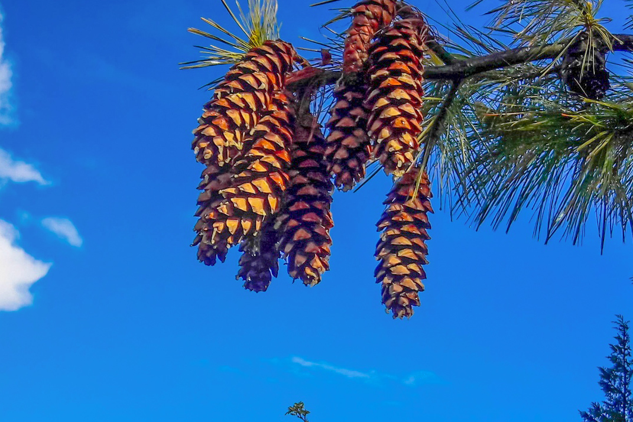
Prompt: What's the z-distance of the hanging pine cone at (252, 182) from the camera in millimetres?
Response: 723mm

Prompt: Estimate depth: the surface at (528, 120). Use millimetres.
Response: 1080mm

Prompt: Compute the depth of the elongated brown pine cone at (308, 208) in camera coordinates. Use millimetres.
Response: 784mm

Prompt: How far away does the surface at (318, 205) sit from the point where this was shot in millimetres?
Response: 789mm

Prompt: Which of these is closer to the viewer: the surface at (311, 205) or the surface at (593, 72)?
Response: the surface at (311, 205)

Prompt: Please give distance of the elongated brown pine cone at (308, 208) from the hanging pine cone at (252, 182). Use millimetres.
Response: 77mm

